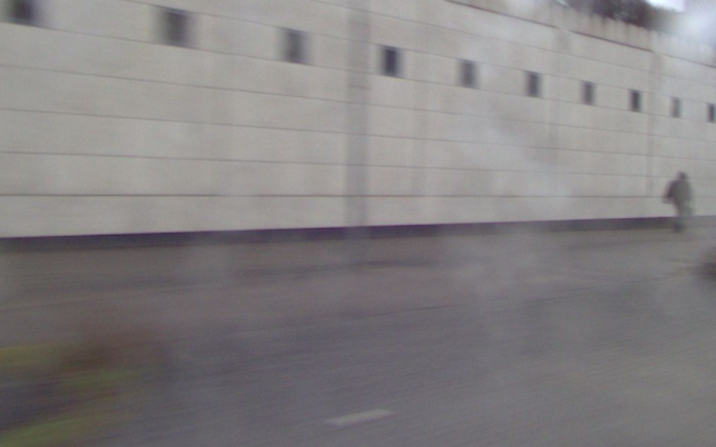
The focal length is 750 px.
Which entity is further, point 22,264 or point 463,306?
point 22,264

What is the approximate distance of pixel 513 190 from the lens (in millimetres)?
18089

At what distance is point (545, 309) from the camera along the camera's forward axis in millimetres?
7903

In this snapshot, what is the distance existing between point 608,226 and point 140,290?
49.9 feet

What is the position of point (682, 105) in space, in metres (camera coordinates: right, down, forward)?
(10.03, -3.51, 22.91)

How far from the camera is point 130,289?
804 centimetres

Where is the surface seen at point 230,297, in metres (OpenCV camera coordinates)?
(-1.31, 0.73, 7.77)

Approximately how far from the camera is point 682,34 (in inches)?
895

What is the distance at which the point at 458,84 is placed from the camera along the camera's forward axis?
16692 millimetres

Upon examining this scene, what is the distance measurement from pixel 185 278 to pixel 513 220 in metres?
10.9

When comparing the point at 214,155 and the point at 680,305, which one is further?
the point at 214,155

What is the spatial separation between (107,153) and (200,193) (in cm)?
172

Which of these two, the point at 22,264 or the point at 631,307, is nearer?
the point at 631,307

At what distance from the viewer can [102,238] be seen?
11.7 meters

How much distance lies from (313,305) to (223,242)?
558cm

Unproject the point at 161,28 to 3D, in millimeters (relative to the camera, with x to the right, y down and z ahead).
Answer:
(-3203, -3074, 12157)

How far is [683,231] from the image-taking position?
1977 cm

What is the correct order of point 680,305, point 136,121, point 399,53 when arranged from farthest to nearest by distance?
point 399,53 → point 136,121 → point 680,305

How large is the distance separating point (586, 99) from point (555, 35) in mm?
2018

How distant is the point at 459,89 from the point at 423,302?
955 cm

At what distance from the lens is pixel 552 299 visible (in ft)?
28.2

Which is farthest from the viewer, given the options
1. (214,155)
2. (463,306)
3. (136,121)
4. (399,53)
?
(399,53)

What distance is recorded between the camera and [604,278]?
10381 millimetres
